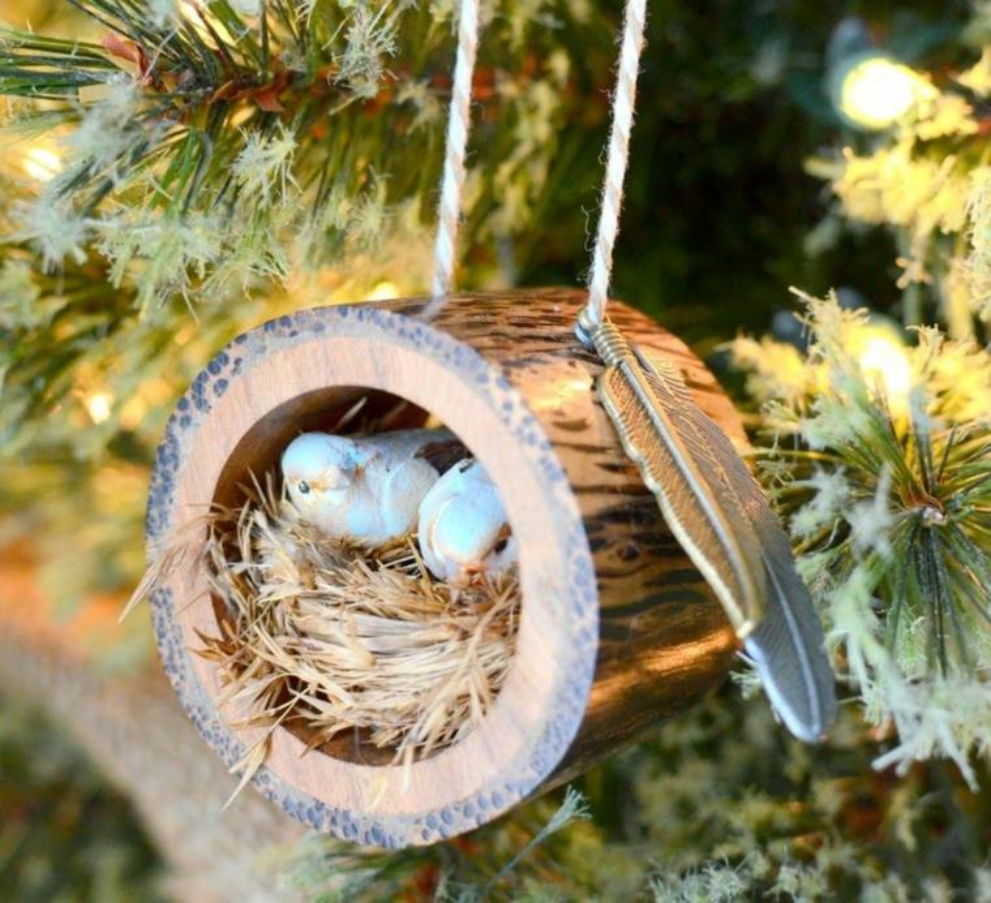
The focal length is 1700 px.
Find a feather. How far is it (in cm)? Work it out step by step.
Location: (720, 525)
Opposite edges: (606, 322), (829, 721)
Span in the image = √((829 − 606)² + (721 − 322)²) = 457 px
True span ≈ 5.7 cm
Depth = focal length × true span / span in the image = 1700 × 5.7 / 457 = 21.2 cm
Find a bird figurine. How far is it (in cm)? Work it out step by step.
Location: (361, 482)
Opposite edges: (287, 489), (440, 474)
Span in the image = √((440 − 287)² + (489 − 474)²) = 154 px
True span ≈ 2.2 cm
Depth = focal length × true span / span in the image = 1700 × 2.2 / 154 = 24.3 cm
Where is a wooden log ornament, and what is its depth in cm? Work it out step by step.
Location: (560, 519)
Opposite edges: (278, 321), (612, 748)
Span in the image = √((612 − 278)² + (748 − 321)²) = 542 px
True span ≈ 6.9 cm
Depth = focal length × true span / span in the image = 1700 × 6.9 / 542 = 21.6 cm
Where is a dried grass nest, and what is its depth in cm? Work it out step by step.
Location: (350, 635)
Opposite edges: (211, 585), (498, 689)
Span in the image = √((498 − 211)² + (689 − 585)²) = 305 px
True span ≈ 4.2 cm
Depth = focal length × true span / span in the image = 1700 × 4.2 / 305 = 23.4 cm
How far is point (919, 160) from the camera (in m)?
0.254
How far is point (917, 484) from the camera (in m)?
0.227
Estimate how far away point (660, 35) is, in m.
0.305
